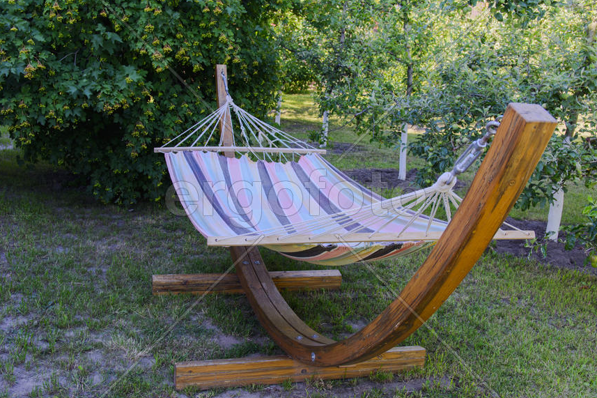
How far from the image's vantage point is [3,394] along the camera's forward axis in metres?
1.75

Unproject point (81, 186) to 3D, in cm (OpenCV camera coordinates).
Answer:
(-214, -12, 461)

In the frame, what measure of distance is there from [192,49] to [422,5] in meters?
2.15

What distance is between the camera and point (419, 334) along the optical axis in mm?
2401

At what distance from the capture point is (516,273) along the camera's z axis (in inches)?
125

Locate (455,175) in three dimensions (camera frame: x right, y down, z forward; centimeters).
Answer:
(45, -7, 135)

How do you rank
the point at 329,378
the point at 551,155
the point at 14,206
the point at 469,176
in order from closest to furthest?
the point at 329,378 → the point at 551,155 → the point at 14,206 → the point at 469,176

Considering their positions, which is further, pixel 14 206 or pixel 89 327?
pixel 14 206

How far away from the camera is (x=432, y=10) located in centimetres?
375

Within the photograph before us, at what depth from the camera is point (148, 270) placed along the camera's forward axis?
116 inches

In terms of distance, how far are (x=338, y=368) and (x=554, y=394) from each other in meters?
0.91

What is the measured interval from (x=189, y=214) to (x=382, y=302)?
1307 mm

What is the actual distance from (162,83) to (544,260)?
3.16 meters

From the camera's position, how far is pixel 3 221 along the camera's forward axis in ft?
11.6

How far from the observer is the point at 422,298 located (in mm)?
1299

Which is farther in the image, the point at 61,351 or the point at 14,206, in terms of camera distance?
the point at 14,206

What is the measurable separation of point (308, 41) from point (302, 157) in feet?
7.57

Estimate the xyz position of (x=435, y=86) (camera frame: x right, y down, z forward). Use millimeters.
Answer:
(1052, -865, 3573)

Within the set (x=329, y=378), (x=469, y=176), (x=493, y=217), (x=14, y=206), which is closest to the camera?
(x=493, y=217)

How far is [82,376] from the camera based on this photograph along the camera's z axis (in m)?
1.90

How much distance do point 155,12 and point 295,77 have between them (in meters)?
1.98

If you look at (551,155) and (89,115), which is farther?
(89,115)

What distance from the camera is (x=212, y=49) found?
140 inches
